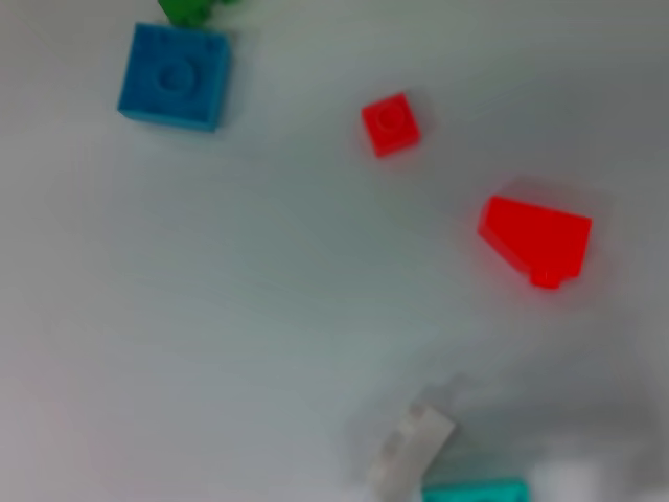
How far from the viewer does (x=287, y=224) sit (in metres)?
0.22

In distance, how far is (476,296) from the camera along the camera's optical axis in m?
0.21

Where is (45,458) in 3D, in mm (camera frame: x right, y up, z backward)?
(-97, -67, -211)

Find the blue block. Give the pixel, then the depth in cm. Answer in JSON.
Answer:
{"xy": [175, 76], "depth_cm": 21.9}

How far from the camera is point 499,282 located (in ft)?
0.70

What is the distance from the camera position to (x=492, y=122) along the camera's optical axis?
222 millimetres

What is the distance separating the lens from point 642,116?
0.22 metres

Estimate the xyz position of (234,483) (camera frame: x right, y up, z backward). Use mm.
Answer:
(-35, -75, -207)

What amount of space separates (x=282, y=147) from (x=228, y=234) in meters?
0.04

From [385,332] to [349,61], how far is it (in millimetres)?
97

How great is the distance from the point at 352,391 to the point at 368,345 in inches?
0.63

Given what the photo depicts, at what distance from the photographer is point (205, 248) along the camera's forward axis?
0.22 metres

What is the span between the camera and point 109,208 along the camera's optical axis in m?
0.22

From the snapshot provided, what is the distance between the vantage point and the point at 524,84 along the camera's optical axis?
224mm

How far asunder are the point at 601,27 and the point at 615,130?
1.47 inches
